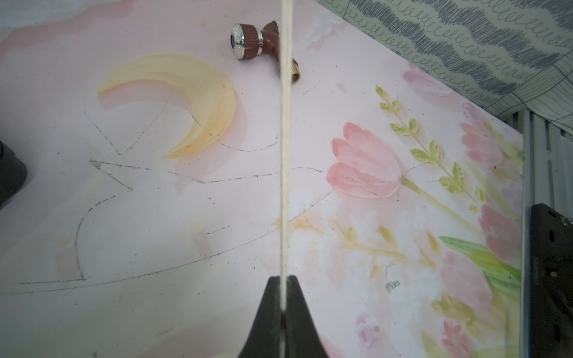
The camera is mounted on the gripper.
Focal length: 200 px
in-hand camera vertical offset from the tool axis to the brown tap at (263, 40) (mm; use signs: + is up) ... 118
the brown tap at (263, 40) observed depth (mm) ... 279
the brown tap at (263, 40) lateral offset from the gripper axis (mm; use signs: + is right) ... -27
